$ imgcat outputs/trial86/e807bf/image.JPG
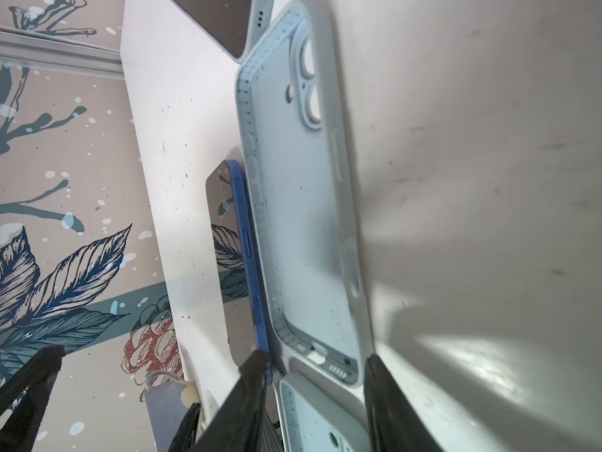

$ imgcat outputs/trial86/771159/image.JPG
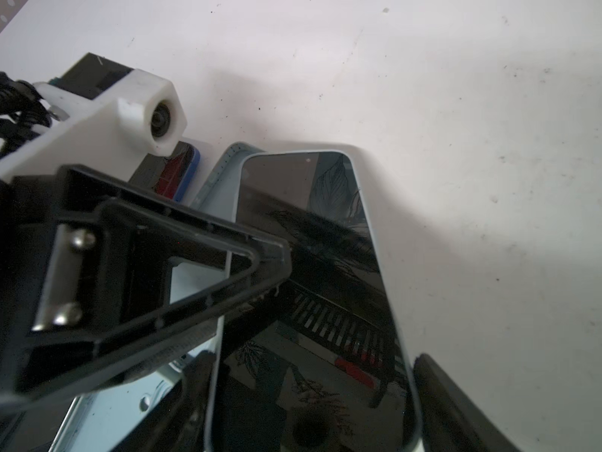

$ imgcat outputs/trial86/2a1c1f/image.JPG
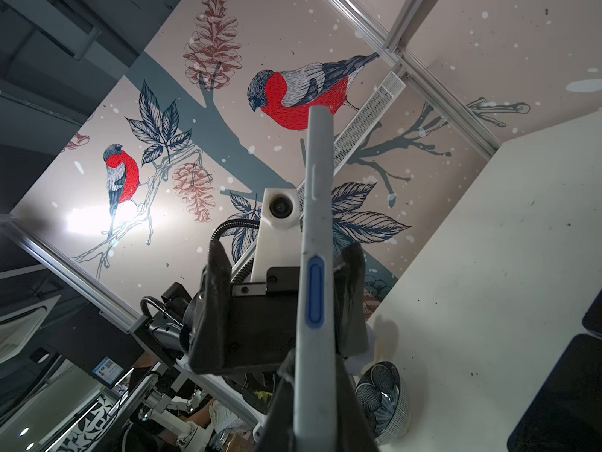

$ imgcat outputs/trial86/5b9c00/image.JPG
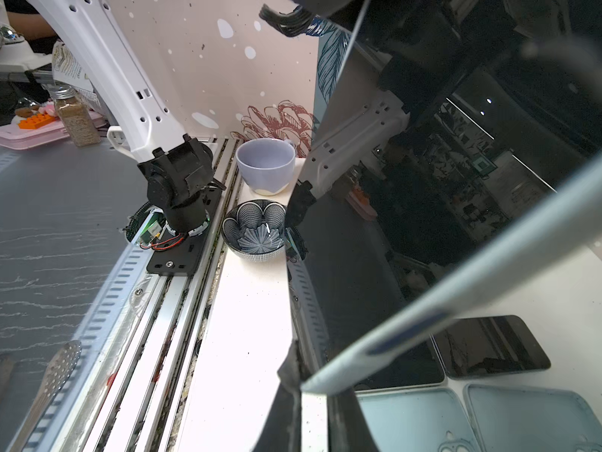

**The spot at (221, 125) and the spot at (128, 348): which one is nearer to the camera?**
the spot at (128, 348)

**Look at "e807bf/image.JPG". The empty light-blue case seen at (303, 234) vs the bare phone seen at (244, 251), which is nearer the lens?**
the empty light-blue case

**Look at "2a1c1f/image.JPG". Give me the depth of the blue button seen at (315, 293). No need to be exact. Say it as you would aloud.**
eight centimetres

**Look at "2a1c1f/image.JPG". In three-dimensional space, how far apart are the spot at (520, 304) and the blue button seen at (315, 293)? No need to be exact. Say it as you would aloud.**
forty-three centimetres

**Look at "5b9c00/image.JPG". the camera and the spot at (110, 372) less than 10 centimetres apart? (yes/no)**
no

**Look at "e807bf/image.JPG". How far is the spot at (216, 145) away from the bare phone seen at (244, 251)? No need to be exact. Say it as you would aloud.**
nine centimetres

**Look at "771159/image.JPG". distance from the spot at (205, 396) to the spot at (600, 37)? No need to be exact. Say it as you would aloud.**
thirty centimetres

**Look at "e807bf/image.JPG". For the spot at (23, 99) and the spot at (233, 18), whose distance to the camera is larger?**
the spot at (23, 99)

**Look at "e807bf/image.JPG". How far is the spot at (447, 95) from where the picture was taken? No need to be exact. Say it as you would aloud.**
seven centimetres

